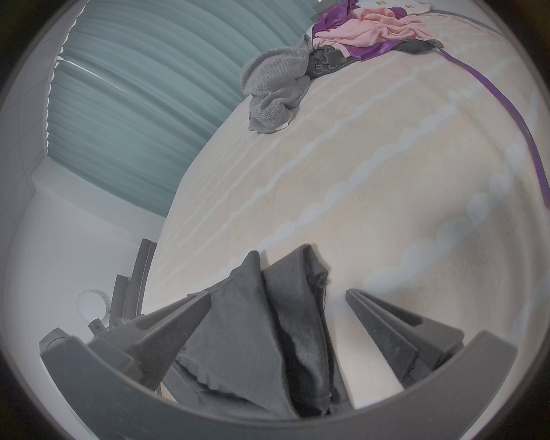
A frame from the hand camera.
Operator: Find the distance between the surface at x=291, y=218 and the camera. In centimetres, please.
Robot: About 14.7 cm from the camera.
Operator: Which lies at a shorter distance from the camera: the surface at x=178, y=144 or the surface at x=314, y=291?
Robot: I'd say the surface at x=314, y=291.
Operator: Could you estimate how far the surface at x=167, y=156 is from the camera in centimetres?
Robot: The camera is 134.7 cm from the surface at x=167, y=156.
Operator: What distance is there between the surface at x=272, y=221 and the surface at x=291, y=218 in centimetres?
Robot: Roughly 2.5 cm in a straight line.
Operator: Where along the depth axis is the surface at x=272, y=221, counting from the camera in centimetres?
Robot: Depth: 16.3 cm.
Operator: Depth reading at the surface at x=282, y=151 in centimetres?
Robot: That's 20.7 cm.
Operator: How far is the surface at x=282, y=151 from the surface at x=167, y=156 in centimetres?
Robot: It comes to 176.1 cm.
